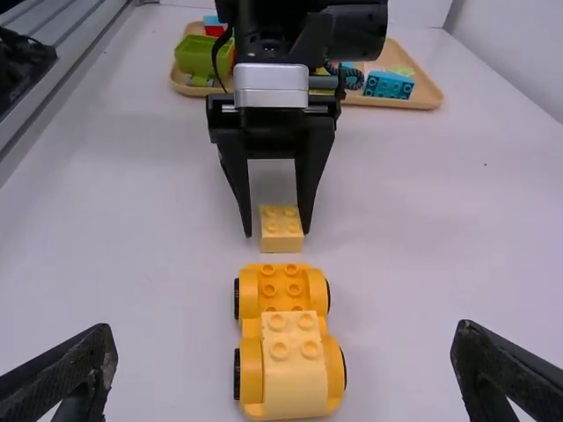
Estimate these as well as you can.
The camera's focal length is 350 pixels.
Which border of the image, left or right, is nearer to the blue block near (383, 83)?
right

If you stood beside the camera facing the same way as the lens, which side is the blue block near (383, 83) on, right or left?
right

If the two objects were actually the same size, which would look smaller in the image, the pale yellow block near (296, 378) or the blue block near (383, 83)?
the blue block

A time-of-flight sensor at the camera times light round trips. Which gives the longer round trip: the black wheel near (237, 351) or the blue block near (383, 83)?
the blue block

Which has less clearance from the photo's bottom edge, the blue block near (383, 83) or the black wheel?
the black wheel

